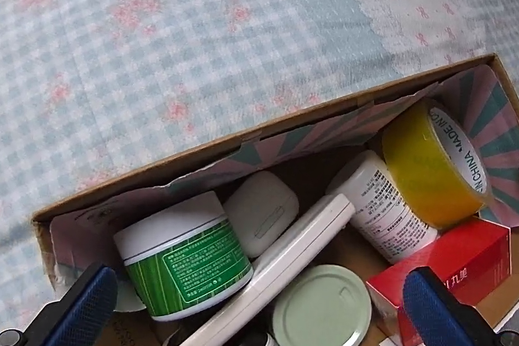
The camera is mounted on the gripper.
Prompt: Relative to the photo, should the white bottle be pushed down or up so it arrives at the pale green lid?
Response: Down.

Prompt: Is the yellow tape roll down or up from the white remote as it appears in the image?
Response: Up.

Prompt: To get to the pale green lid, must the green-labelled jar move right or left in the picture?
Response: Right.

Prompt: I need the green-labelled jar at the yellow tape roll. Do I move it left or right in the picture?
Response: Right.

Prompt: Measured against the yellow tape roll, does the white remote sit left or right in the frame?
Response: Left.

